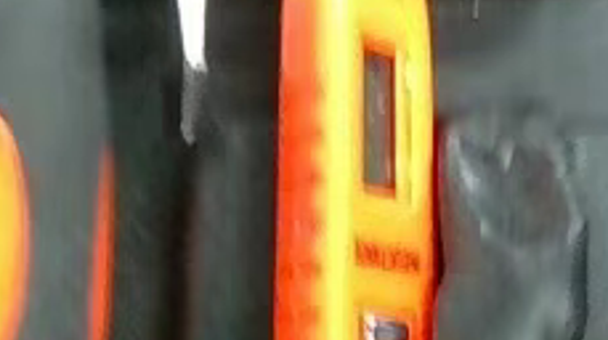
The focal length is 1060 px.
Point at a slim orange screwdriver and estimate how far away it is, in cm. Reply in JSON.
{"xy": [351, 123], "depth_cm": 12.5}
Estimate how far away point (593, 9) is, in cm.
14.0
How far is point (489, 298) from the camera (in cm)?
12.3
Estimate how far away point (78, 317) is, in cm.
12.9
